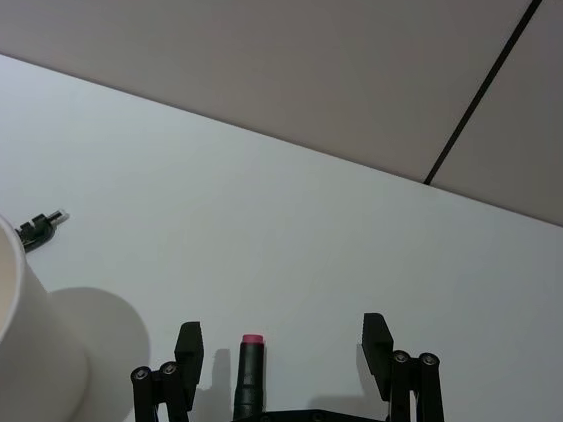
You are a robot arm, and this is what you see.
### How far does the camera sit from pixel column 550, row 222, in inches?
12.1

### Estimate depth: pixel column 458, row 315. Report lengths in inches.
10.5

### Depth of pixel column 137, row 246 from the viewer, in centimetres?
27.4

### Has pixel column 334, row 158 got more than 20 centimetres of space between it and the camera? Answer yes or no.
Yes.

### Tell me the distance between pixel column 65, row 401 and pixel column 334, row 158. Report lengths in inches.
9.7

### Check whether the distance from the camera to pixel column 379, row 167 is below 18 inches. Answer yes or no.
Yes.

